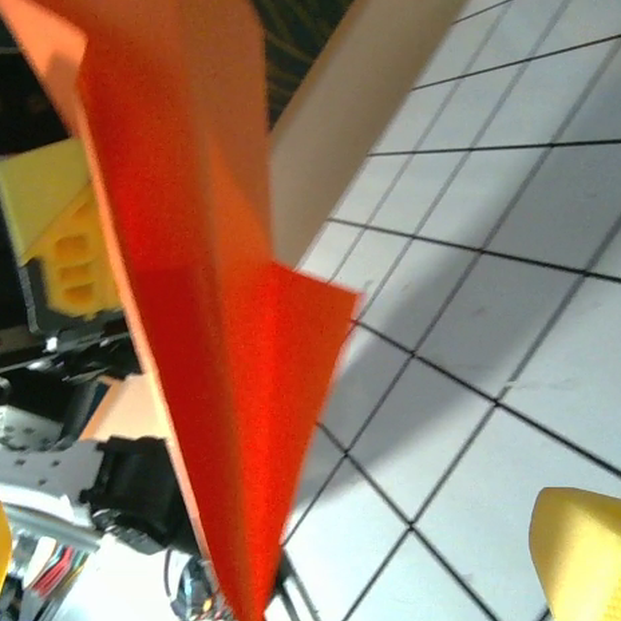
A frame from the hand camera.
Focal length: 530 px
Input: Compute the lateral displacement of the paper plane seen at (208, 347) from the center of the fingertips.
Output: That's 13mm to the left.
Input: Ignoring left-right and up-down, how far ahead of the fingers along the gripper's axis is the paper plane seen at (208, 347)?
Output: 39mm along the approach axis.
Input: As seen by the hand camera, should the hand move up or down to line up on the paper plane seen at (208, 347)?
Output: Up from the camera's view.
